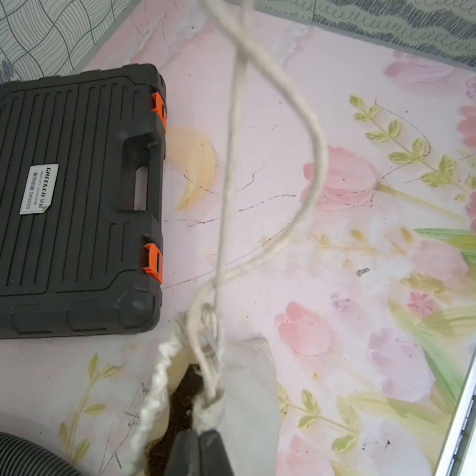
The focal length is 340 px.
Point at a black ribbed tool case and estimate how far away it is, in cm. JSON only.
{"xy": [50, 261], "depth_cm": 39.2}
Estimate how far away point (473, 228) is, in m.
0.418
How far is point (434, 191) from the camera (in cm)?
44.2
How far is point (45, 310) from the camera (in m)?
0.371
